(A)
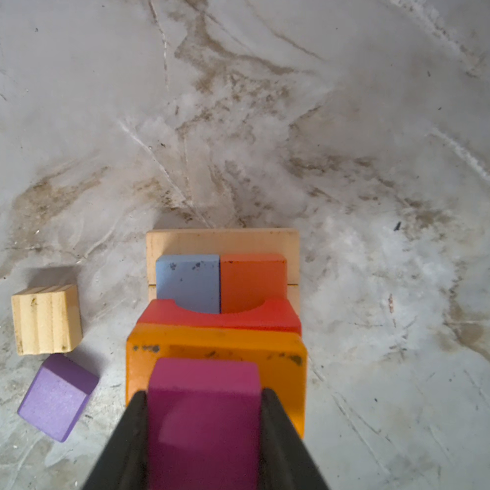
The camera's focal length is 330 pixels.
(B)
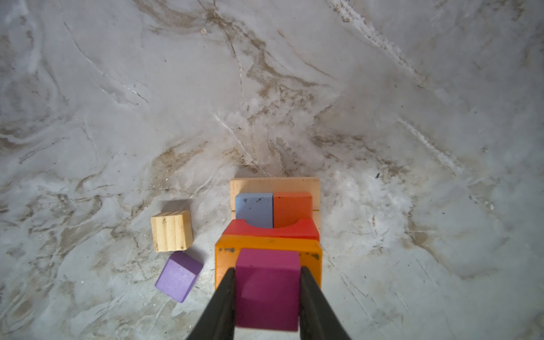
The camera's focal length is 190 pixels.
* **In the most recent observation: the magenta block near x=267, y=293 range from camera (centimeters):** 8.5
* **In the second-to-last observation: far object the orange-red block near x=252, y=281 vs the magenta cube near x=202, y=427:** orange-red block
